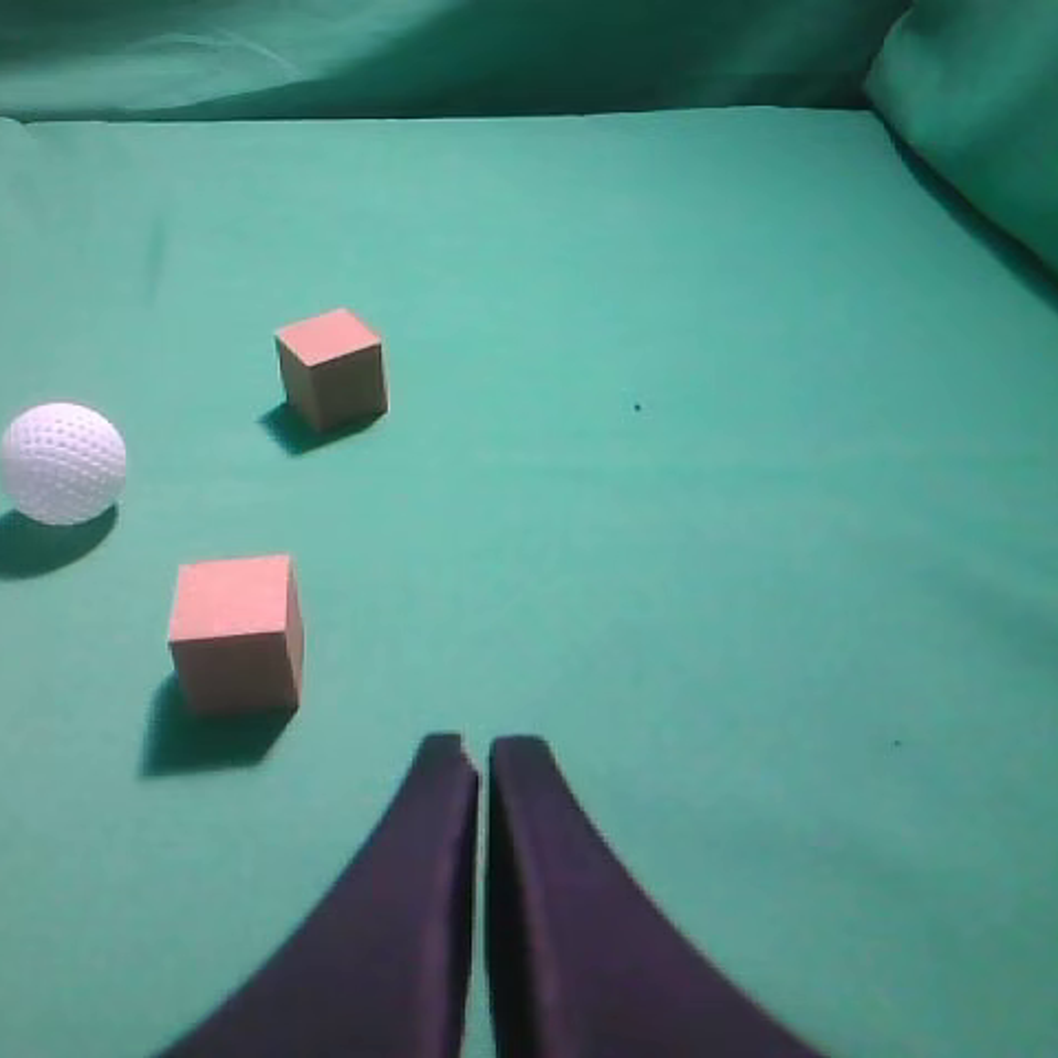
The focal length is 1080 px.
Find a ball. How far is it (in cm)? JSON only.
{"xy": [60, 452], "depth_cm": 33.7}
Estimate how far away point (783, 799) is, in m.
0.27
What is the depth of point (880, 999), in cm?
22.6
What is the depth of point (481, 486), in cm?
37.1
